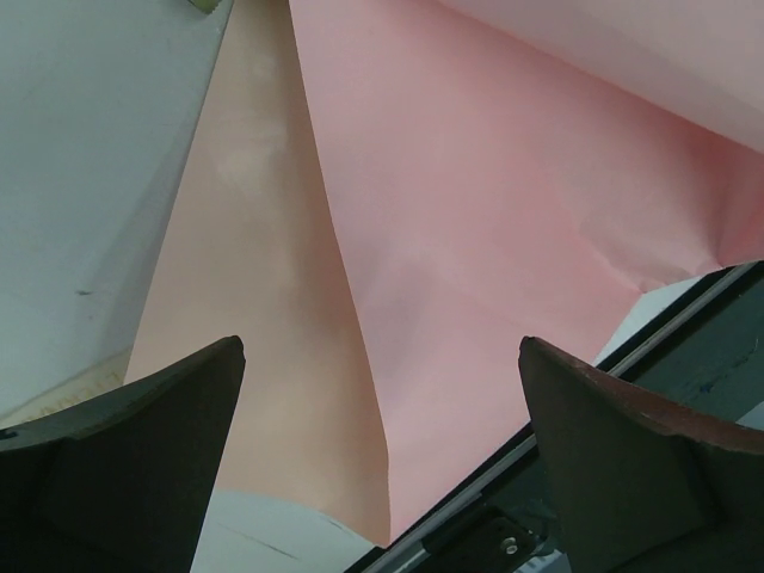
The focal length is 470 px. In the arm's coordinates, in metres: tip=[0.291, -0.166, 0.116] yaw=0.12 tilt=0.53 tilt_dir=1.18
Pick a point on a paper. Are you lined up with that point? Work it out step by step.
Paper: at (251, 269)
Spot straight below the gripper: (328, 251)
Offset right in the picture: about -0.038 m
Offset up in the picture: about -0.006 m
Picture right, in the arm's axes = (cos(yaw), sin(yaw)) = (cos(0.12), sin(0.12)) = (0.993, 0.120)
Picture up, in the arm's axes = (-sin(yaw), cos(yaw)) = (-0.120, 0.993)
Move = offset right * picture right + offset up * picture up = -0.038 * (0.993, 0.120) + (-0.006) * (-0.120, 0.993) = (-0.037, -0.011) m
Goal = tip + move = (0.291, -0.166) + (-0.037, -0.011) = (0.254, -0.177) m
Distance to move = sqrt((-0.037)^2 + (-0.011)^2) = 0.039 m
Lined up (within 0.02 m)? 0.039 >= 0.02, so no
